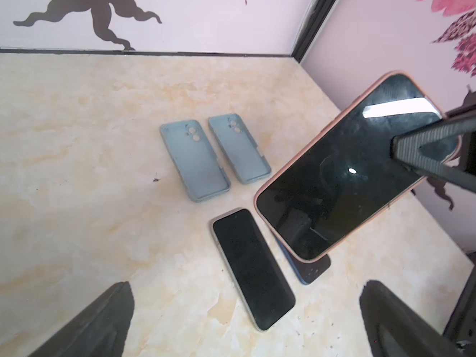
> Could a parallel gripper set to 34 millimeters close around the white-edged bare phone @ (252,266)? (yes/no)
No.
> Quick one: depth of the pink-cased phone @ (344,174)?
188 millimeters.
> Depth estimate for the white-edged bare phone @ (252,266), please.
339 millimeters.
